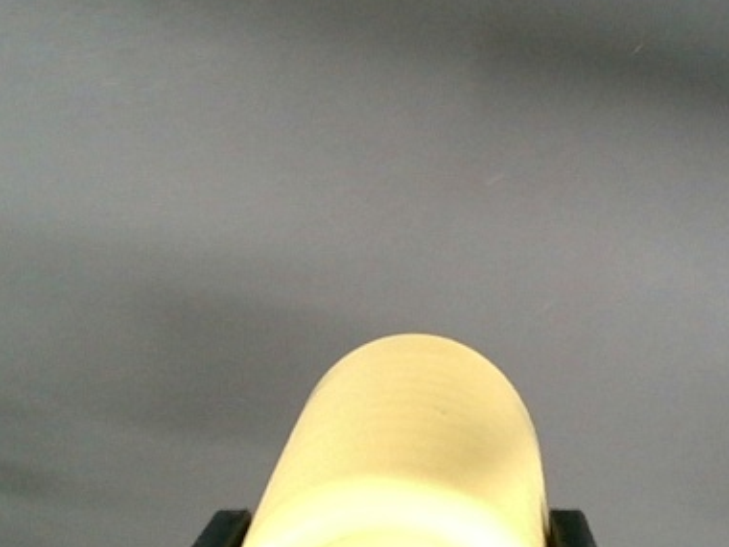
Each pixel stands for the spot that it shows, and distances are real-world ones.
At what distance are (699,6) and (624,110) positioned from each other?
0.229 feet

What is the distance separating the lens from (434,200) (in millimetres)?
440

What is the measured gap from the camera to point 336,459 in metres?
0.14

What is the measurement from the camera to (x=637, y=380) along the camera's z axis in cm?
44.2

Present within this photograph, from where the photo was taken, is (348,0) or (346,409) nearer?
(346,409)

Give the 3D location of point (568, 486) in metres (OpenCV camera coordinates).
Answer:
(0.130, 0.135, 0.458)

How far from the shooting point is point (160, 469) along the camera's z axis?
0.49m

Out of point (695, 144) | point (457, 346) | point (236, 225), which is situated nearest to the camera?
point (457, 346)

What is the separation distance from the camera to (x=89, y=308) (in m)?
0.48

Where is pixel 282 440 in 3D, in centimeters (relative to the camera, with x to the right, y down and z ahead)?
(-5.1, 10.6, 47.6)

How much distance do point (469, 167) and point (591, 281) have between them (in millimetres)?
100

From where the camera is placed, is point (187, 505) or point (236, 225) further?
point (187, 505)

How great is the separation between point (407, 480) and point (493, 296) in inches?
12.88

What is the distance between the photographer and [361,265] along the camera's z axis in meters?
0.45

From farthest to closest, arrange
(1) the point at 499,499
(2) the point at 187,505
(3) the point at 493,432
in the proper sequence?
(2) the point at 187,505 > (3) the point at 493,432 > (1) the point at 499,499

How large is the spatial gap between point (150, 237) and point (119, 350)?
0.248 feet

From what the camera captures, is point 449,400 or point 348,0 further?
point 348,0

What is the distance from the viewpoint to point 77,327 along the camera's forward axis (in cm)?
48.1

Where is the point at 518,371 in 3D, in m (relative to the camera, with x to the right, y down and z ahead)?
(0.095, 0.060, 0.450)

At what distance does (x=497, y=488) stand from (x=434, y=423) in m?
0.02

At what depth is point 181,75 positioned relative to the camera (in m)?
0.45

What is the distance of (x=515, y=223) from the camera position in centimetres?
43.6

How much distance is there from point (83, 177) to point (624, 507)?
393 millimetres
